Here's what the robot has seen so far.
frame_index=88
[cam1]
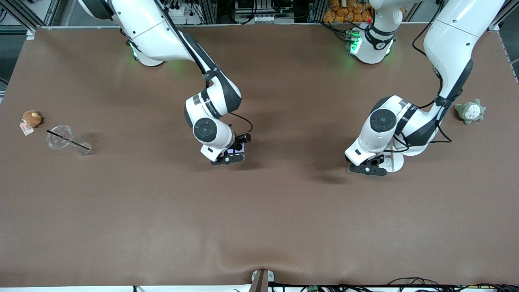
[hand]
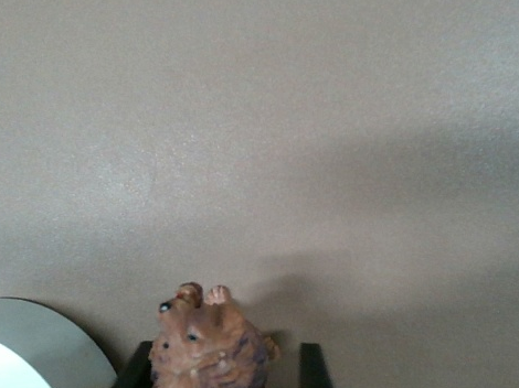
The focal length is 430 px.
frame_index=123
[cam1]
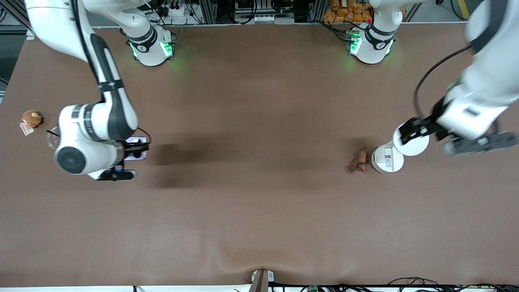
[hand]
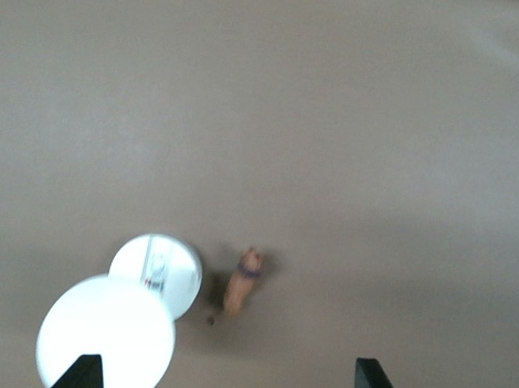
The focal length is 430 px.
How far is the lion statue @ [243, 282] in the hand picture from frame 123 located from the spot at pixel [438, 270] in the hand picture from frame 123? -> 10.8 inches
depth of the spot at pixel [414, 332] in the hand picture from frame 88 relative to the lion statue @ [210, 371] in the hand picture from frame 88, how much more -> 2.3 inches
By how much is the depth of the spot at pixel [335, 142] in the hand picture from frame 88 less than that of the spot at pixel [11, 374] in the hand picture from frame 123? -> 16.4 inches
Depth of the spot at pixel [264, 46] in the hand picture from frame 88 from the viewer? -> 6.9 inches
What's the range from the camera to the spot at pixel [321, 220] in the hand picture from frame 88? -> 6.8 inches
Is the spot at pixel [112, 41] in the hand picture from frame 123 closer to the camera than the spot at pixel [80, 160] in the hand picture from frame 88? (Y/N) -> N
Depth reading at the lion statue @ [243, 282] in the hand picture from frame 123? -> 20.6 inches
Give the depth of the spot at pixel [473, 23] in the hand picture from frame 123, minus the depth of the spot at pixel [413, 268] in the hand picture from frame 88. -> 16.2 inches
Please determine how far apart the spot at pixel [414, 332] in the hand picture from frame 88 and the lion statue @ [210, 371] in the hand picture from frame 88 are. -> 3.8 inches
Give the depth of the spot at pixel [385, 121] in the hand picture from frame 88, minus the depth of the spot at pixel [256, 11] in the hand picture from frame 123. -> -16.1 inches
